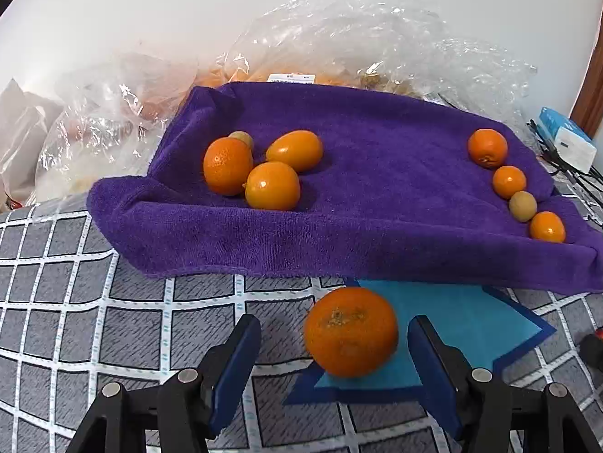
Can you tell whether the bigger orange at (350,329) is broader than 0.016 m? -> yes
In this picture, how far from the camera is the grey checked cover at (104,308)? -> Maybe 0.117 m.
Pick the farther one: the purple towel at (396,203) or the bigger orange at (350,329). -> Probably the purple towel.
